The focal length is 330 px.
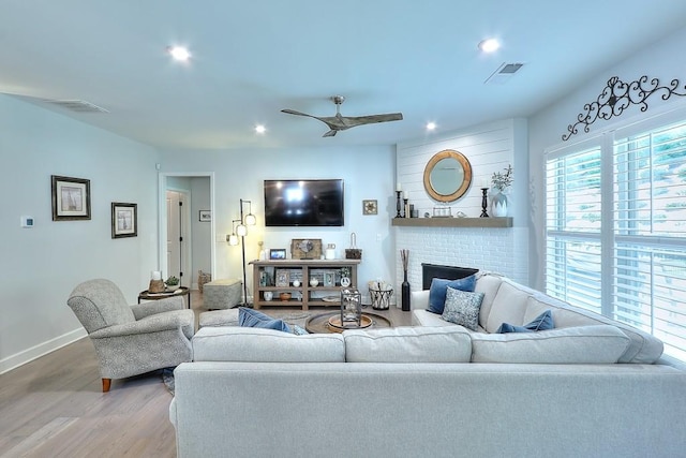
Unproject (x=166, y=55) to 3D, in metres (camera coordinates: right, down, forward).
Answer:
(-1.30, -1.28, 2.43)

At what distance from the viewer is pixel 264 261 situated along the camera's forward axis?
5312mm

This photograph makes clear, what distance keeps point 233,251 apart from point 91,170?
2.29 m

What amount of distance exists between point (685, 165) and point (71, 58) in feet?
14.3

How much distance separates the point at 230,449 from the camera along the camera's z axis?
4.91 feet

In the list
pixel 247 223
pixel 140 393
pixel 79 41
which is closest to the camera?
pixel 79 41

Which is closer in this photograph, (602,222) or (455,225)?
(602,222)

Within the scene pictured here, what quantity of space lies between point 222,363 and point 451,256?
152 inches

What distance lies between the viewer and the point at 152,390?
108 inches

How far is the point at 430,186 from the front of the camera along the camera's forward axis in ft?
16.3

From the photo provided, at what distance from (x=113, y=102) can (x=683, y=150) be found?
4.79m

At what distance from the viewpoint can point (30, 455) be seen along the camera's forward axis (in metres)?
2.00

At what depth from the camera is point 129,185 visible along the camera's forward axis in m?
4.89

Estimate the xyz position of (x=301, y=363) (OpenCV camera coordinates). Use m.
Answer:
(-0.19, 0.63, 1.54)

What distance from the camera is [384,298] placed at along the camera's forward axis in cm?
516

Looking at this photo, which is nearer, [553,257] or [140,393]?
[140,393]

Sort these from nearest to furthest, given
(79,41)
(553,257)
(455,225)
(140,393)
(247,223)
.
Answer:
1. (79,41)
2. (140,393)
3. (553,257)
4. (455,225)
5. (247,223)

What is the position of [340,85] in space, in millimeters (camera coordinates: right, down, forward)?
(-24, -1303, 2984)

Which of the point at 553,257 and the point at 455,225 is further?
the point at 455,225

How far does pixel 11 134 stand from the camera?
10.7 ft

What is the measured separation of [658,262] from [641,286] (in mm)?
297

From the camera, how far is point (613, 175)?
2.77 m

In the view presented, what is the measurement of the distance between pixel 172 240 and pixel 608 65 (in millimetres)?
6962
